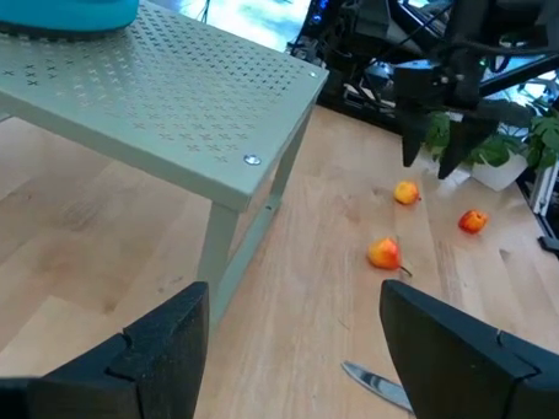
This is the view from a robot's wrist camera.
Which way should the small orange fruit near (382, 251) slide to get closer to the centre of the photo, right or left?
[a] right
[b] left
[b] left
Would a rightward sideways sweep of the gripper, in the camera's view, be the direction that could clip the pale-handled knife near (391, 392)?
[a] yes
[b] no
[a] yes
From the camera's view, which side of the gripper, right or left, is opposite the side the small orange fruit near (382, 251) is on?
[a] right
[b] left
[b] left
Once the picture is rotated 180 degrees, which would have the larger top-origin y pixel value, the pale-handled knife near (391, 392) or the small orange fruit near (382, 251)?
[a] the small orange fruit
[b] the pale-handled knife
[a] the small orange fruit
